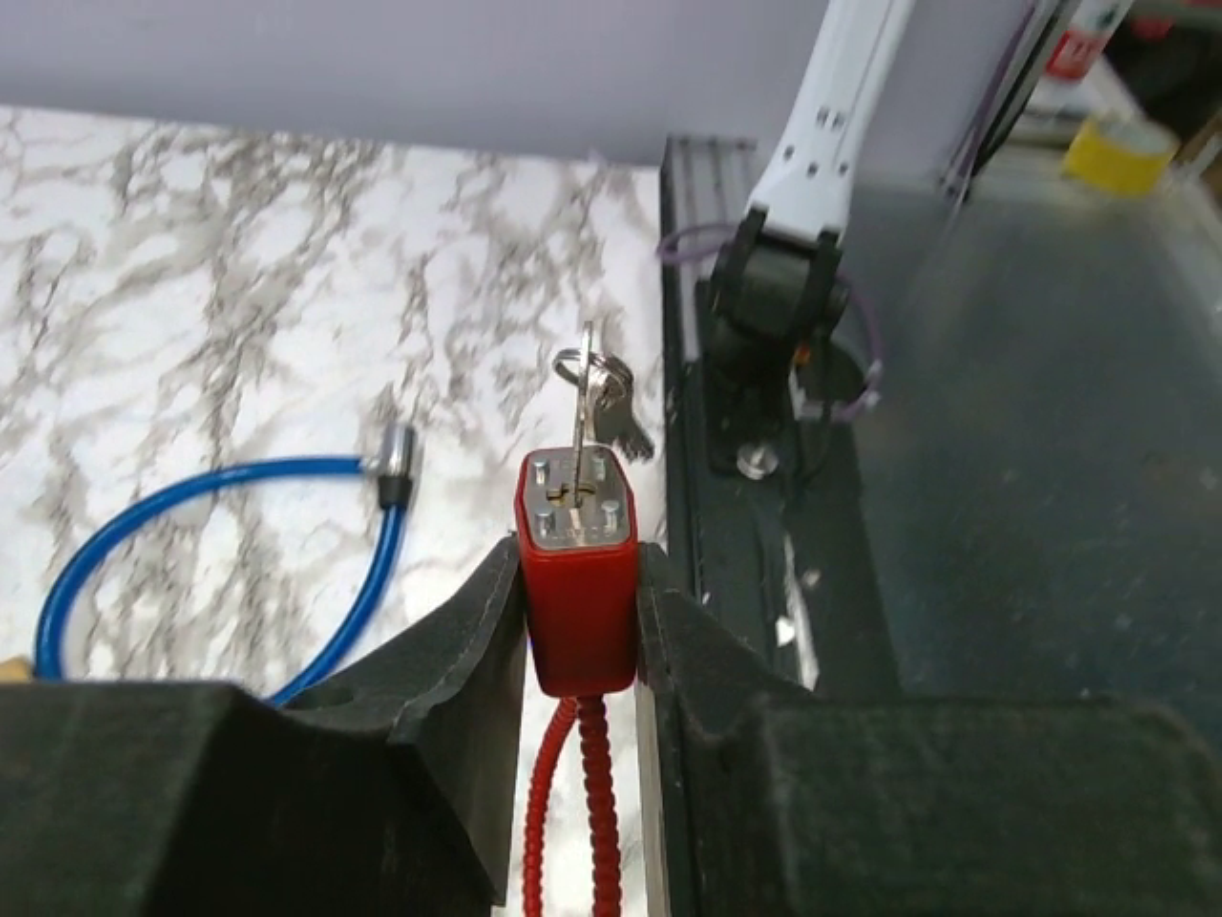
Q1. How wide is the red padlock, for grasping purposes, in mm?
A1. 17 mm

Q2. What's the real length of the red padlock, longest dimension?
1: 90 mm 2: 42 mm 3: 195 mm
A2. 2: 42 mm

